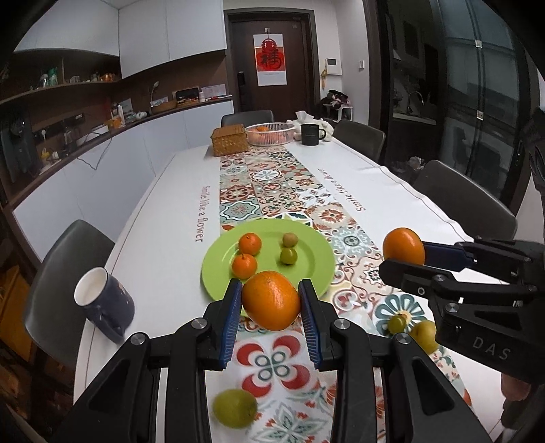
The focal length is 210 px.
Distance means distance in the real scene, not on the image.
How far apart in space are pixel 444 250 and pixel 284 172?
0.598 meters

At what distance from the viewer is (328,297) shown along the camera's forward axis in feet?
0.970

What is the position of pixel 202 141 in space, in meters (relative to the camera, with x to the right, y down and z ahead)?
(-0.646, -0.852, 1.787)

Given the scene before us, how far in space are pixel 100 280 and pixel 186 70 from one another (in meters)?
2.188

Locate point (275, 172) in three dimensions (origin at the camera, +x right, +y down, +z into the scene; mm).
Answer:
(18, -195, 671)

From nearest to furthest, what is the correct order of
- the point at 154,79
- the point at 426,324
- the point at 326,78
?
1. the point at 426,324
2. the point at 154,79
3. the point at 326,78

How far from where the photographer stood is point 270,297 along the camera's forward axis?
0.105 m

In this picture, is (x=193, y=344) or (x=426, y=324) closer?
(x=193, y=344)

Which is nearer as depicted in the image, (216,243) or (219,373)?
(219,373)

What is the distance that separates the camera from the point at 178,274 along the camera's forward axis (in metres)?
0.355

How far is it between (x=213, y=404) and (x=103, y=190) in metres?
1.311

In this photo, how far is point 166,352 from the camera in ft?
0.216

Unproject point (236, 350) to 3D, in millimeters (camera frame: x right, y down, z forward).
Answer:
(-44, 156, 241)

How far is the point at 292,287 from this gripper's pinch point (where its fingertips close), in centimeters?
2.0

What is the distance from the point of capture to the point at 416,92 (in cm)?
186.1

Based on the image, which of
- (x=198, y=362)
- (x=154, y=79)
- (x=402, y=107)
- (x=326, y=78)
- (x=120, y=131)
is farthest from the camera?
(x=402, y=107)

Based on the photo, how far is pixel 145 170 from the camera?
5.215 feet

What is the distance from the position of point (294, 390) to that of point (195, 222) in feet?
1.358

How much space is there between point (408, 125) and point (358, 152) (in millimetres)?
1629

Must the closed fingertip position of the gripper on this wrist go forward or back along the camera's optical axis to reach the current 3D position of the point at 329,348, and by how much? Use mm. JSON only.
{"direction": "back", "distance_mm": 60}

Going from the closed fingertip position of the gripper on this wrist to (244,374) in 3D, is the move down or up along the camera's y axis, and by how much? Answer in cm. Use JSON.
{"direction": "down", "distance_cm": 14.1}

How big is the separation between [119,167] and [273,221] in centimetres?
135.8

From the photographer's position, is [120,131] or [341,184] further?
[120,131]

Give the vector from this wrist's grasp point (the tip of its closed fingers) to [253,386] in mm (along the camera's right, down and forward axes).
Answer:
(-19, 151, 71)

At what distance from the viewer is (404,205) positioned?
47.7 centimetres

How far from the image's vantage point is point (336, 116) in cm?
189.3

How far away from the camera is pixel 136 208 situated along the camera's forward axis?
0.584 m
